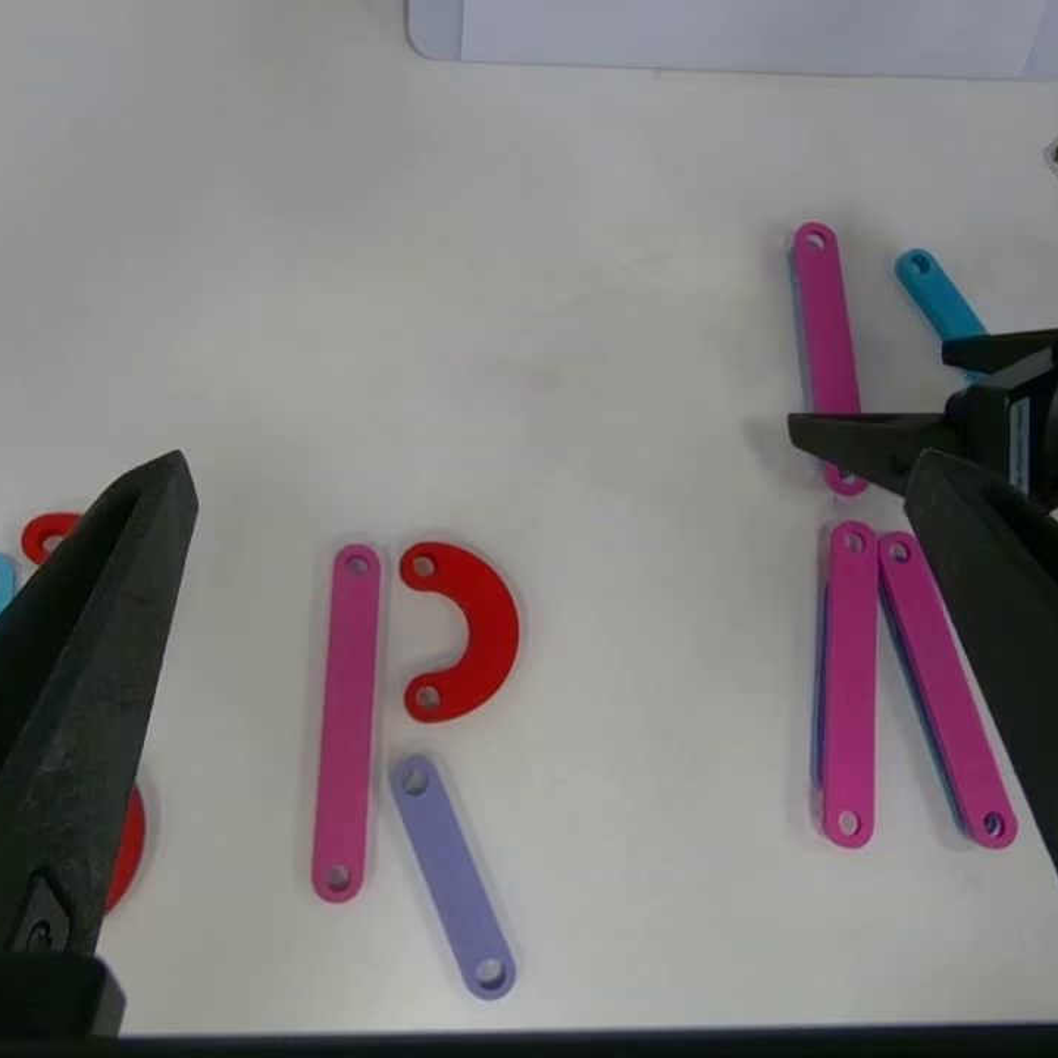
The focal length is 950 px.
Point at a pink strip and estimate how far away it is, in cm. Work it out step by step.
Position in the image: (343, 795)
Opposite edges: (336, 901), (361, 545)
Size in pixels = √((361 − 336)² + (901 − 545)²) = 357 px
Actual size ≈ 12.9 cm
Depth = focal length × actual size / size in pixels = 950 × 12.9 / 357 = 34.3 cm
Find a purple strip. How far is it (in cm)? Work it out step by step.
Position in the image: (447, 864)
Opposite edges: (404, 758), (499, 997)
Size in pixels = √((499 − 404)² + (997 − 758)²) = 257 px
Actual size ≈ 8.9 cm
Depth = focal length × actual size / size in pixels = 950 × 8.9 / 257 = 32.9 cm
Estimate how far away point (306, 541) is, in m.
0.370
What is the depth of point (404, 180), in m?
0.428
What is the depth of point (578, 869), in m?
0.349
